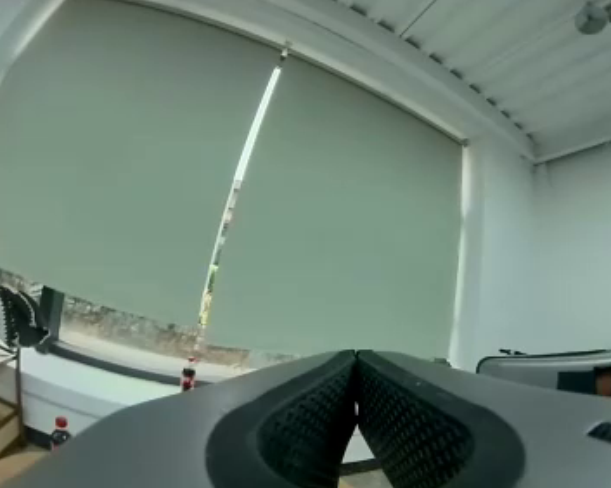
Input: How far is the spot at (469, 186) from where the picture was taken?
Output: 208.3 centimeters
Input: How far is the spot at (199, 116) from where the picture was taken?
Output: 143.9 centimeters
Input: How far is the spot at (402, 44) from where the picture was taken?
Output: 162.6 centimeters
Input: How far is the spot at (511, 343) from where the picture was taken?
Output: 192.7 centimeters
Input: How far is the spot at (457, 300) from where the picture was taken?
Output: 198.0 centimeters
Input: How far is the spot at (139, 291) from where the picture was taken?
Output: 128.9 centimeters
